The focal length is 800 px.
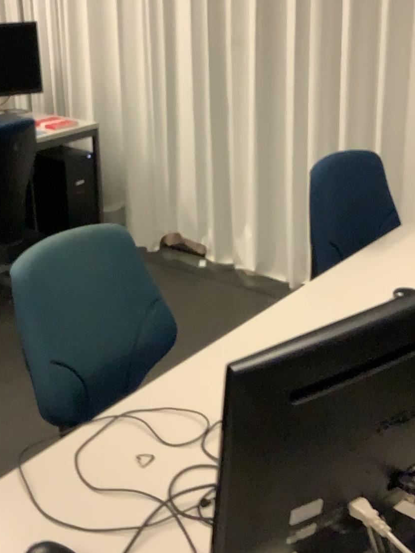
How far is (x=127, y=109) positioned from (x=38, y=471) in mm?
3028

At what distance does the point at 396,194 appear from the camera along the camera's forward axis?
3.33 meters

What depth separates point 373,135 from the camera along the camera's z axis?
3280mm

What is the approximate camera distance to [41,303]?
1.63 metres

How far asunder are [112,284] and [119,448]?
526mm

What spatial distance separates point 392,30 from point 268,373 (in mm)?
2556

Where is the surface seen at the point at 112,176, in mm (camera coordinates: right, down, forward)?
(-516, -543, 4305)

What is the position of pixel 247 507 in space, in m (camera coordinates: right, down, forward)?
(0.04, 0.25, 0.92)

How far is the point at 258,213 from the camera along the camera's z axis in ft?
12.4

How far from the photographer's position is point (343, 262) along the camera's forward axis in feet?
7.43

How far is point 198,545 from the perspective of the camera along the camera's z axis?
116 centimetres

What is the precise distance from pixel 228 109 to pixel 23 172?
996 millimetres

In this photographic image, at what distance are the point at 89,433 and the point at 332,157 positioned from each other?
1.25m

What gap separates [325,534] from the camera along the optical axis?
1.12 metres

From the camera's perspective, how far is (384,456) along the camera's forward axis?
1.07 metres

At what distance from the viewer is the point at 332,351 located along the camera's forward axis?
913 mm

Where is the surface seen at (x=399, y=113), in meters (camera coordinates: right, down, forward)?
(0.77, -0.65, 3.19)
